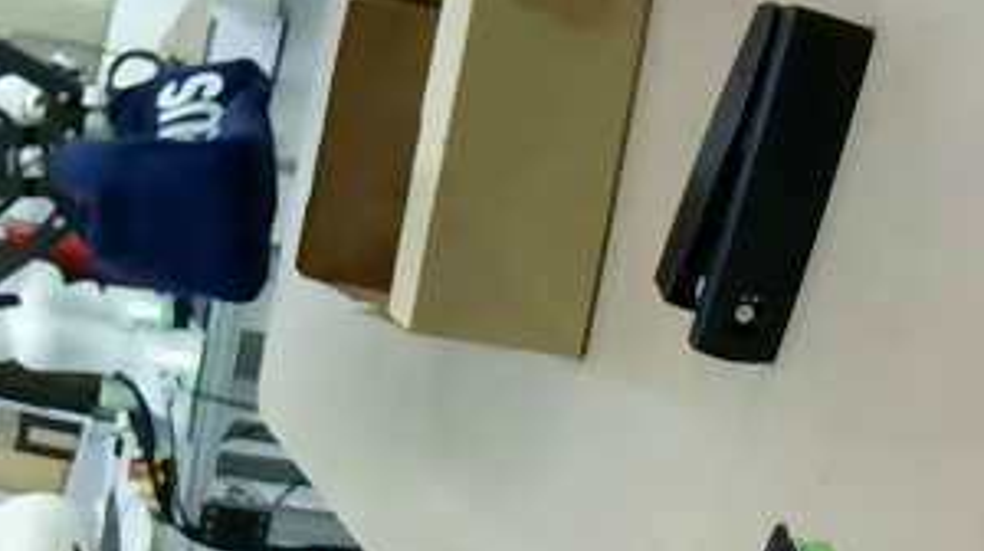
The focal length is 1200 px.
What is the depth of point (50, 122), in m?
0.587
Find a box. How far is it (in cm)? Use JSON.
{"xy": [457, 214], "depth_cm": 51.7}
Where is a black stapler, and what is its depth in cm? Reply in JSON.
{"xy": [749, 221], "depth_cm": 39.1}
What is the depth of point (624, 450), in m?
0.492
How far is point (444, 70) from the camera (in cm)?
52.3
